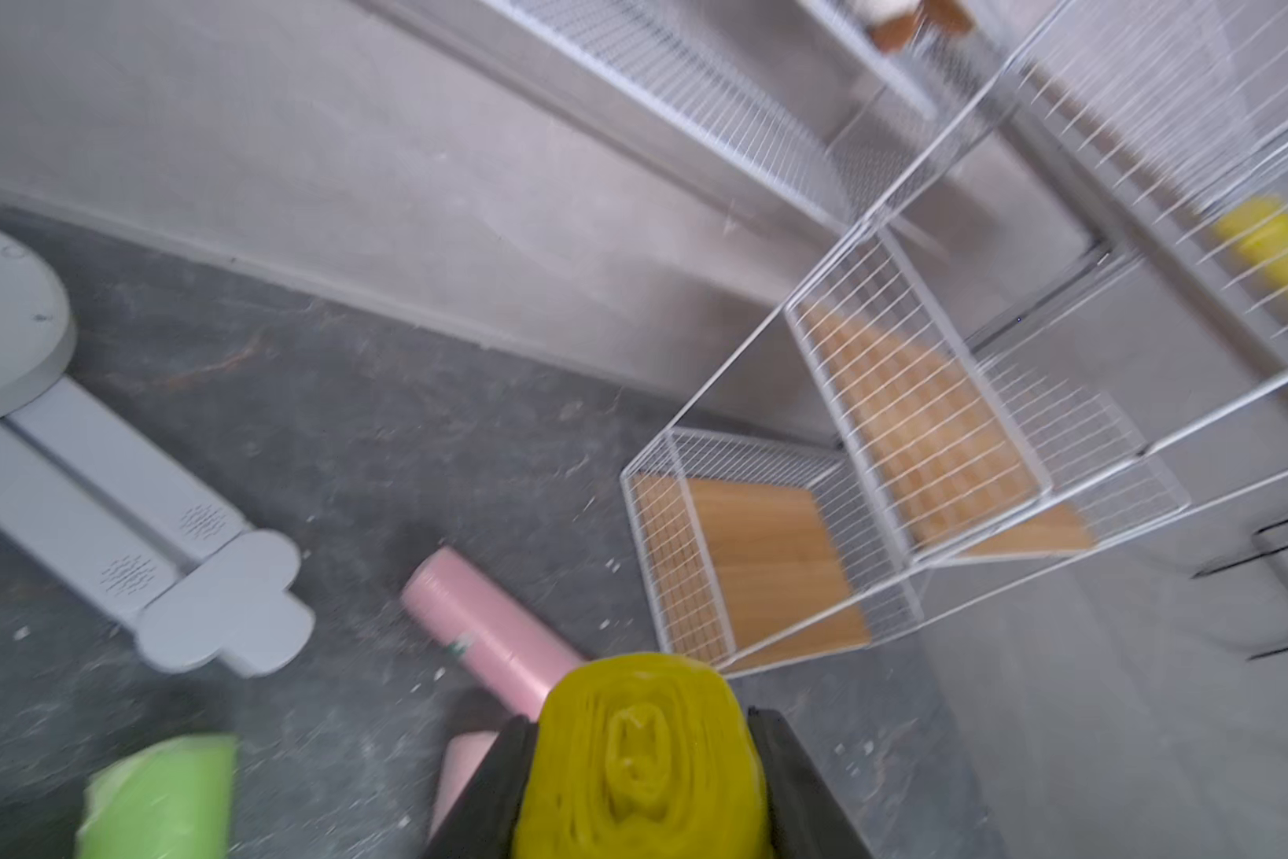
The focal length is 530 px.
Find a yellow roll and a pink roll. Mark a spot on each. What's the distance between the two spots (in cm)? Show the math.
Yellow roll: at (639, 843), depth ≈ 6.9 cm
Pink roll: at (461, 607), depth ≈ 33.9 cm
Offset across the image ≈ 12.6 cm
Depth offset = 33.9 - 6.9 = 27.0 cm
Straight-line distance = √(offset across the image² + depth offset²) = √(12.6² + 27.0²) = 29.8 cm
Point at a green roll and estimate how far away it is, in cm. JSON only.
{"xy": [152, 840], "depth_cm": 22.0}
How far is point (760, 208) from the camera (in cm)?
50.0
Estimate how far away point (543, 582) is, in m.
0.429
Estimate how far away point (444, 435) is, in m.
0.446
